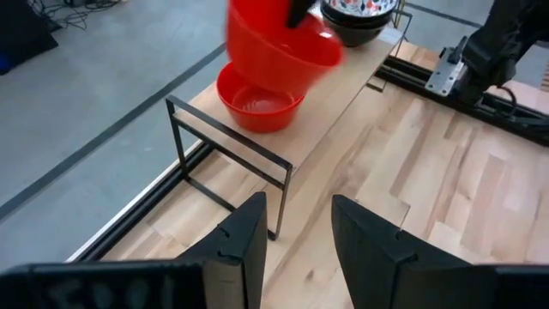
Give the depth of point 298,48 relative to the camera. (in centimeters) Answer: It's about 31.6 cm away.
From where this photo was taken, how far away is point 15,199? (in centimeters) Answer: Point 15,199 sits about 140.2 cm away.
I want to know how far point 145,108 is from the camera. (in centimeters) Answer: About 175.2 cm.
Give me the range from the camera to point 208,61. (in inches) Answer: About 79.4 in from the camera.
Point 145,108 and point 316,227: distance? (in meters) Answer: Roughly 1.630 m in a straight line.
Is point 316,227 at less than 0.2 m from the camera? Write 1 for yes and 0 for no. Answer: 0
